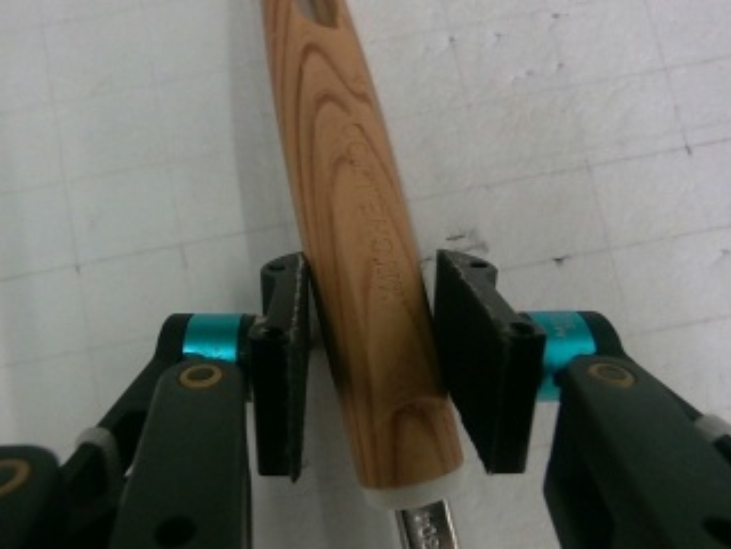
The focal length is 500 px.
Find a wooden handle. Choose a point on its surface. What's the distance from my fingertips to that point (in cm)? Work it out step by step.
Where the fingertips would meet: at (360, 303), depth ≈ 11.2 cm
Wooden handle: at (348, 195), depth ≈ 9.4 cm
Forward = object depth - fingertip depth = 9.4 - 11.2 = -1.8 cm
Right of the fingertips ≈ -0.4 cm
Down from the fingertips ≈ -2.1 cm
Straight-line distance = √(forward² + right² + down²) = √((-1.8)² + (-0.4)² + (-2.1)²) = 2.8 cm
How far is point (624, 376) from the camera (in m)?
0.063
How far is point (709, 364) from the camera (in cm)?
10.8
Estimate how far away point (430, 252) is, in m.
0.110
